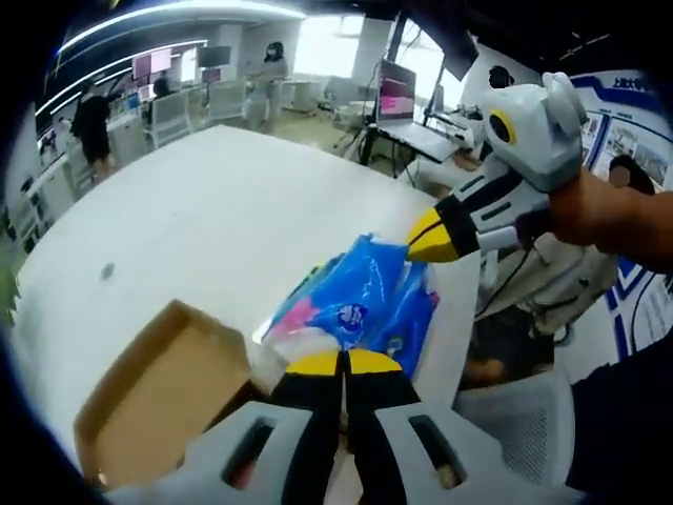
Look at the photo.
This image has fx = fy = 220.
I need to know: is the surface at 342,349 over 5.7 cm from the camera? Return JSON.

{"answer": true}

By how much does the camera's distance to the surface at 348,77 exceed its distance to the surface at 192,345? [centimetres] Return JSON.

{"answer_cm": 336.3}

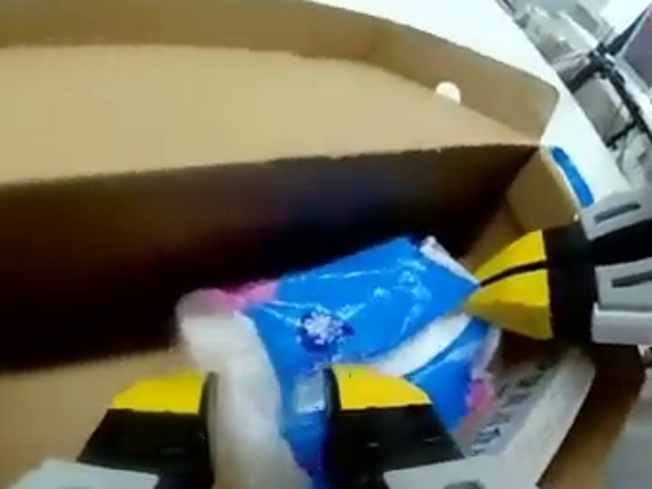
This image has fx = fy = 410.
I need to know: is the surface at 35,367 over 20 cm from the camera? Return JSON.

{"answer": false}

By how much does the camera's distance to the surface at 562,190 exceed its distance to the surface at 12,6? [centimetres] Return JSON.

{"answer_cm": 6.4}

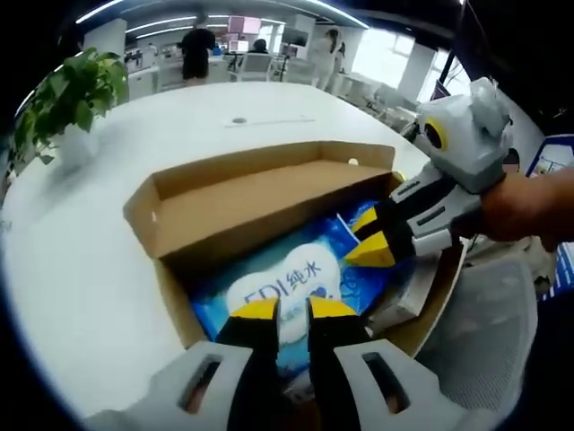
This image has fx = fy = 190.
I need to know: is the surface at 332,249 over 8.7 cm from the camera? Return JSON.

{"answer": true}

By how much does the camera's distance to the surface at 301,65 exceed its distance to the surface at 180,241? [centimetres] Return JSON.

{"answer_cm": 220.9}

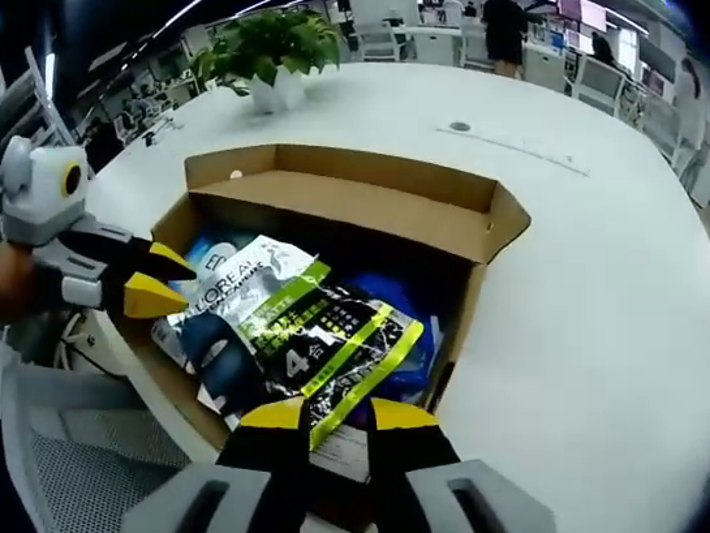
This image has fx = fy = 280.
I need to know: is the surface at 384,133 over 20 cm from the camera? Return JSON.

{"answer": true}

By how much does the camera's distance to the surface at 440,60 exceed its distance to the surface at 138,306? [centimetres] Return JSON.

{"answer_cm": 206.5}

